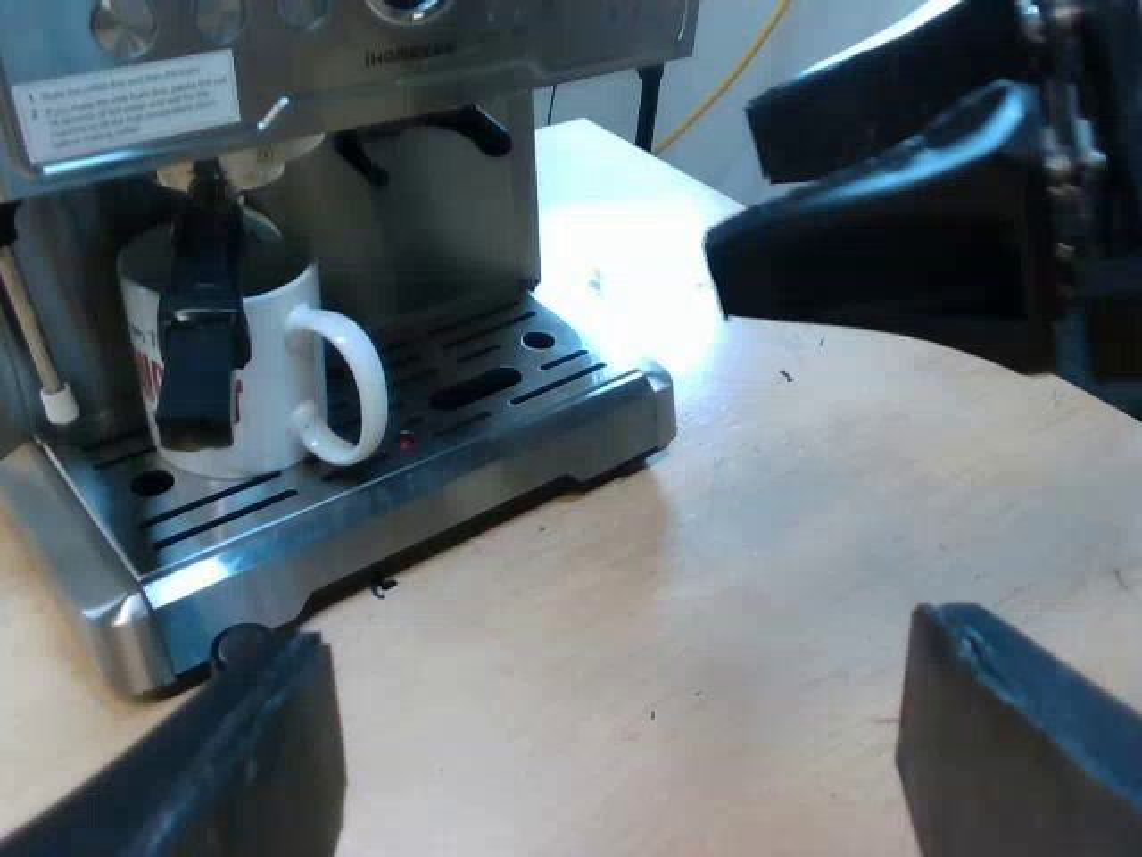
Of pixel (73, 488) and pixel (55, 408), pixel (73, 488) is lower.
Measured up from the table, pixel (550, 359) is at 5.8 cm.
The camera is 38.9 cm above the table.
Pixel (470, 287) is 6.4 cm above the table.
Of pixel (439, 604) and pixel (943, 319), pixel (439, 604) is lower.
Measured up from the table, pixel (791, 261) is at 27.8 cm.
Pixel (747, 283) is 27.0 cm above the table.
